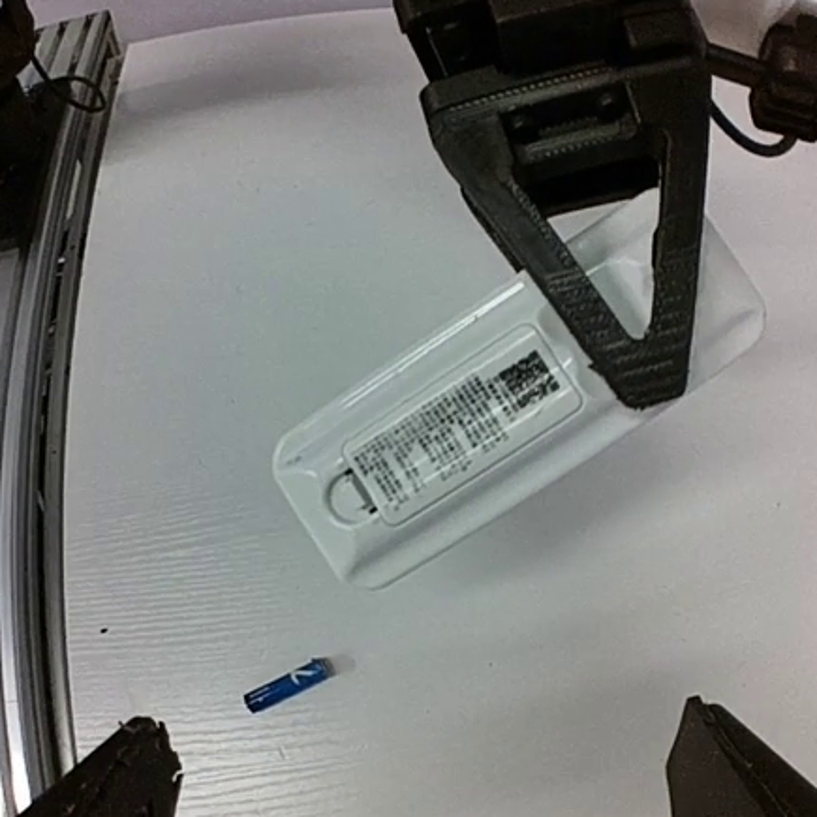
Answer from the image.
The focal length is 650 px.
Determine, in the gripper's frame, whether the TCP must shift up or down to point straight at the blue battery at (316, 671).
Move down.
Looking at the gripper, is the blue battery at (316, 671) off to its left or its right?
I'm going with left.
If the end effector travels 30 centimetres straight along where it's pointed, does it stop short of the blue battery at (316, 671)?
No.
